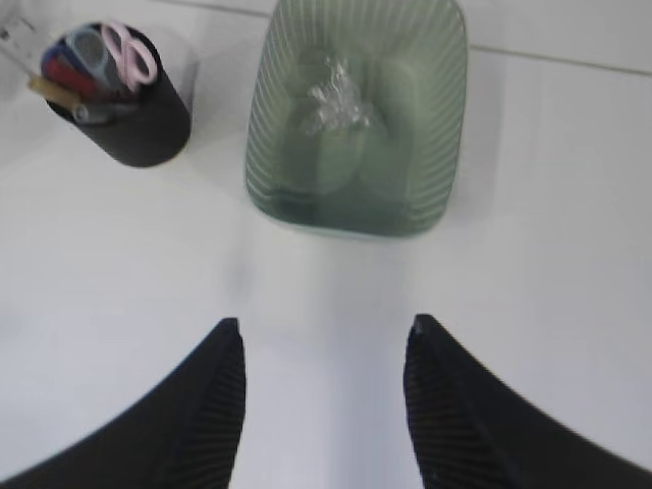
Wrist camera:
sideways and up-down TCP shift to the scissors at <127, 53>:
13.2 centimeters to the left, 3.7 centimeters up
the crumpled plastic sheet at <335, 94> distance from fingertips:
36.6 centimeters
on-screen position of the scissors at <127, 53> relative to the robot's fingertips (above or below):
above
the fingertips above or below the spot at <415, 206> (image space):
below
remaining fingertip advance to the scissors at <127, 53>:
27.6 centimeters
